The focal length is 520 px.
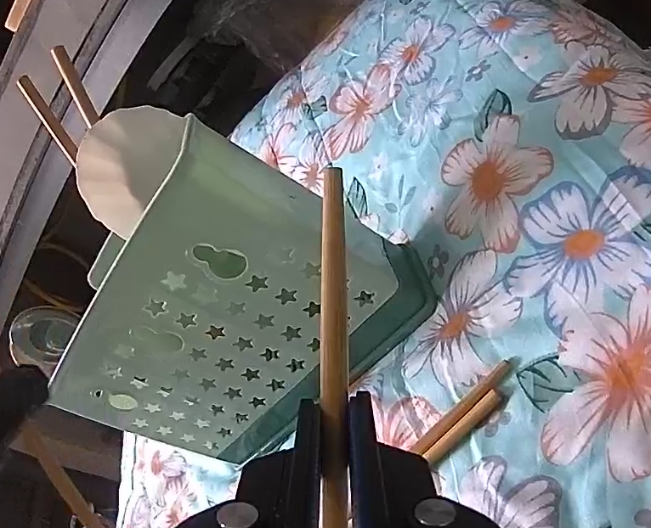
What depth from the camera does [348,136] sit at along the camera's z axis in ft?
1.178

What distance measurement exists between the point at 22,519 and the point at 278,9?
158.2cm

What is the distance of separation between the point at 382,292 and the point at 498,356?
0.067 meters

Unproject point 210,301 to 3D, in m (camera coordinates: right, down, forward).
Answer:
(-0.053, 0.017, 0.238)

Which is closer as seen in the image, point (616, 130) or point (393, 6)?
point (616, 130)

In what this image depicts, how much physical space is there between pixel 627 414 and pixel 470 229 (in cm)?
12.2

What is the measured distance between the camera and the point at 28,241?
1.984ft

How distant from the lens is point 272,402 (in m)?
0.293

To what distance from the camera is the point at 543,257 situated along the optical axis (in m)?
0.204

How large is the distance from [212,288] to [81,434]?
100.7cm

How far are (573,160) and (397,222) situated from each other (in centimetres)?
11.9

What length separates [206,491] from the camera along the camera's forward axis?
336 mm

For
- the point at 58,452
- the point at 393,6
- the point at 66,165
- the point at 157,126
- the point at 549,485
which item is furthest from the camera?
the point at 58,452

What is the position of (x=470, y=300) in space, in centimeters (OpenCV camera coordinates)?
(6.7, 1.6, 23.5)

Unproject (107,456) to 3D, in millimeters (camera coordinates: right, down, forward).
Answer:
(-493, 429, 1047)

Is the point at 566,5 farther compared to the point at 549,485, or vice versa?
the point at 566,5

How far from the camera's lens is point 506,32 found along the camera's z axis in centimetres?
28.4

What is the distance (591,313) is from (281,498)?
146 mm

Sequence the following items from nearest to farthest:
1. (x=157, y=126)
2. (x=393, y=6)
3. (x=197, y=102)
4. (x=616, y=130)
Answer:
(x=616, y=130), (x=157, y=126), (x=393, y=6), (x=197, y=102)

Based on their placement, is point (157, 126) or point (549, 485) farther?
point (157, 126)

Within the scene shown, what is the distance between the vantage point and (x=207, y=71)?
2.830 feet

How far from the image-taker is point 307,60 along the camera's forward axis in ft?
1.551

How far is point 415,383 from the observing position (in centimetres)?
23.5
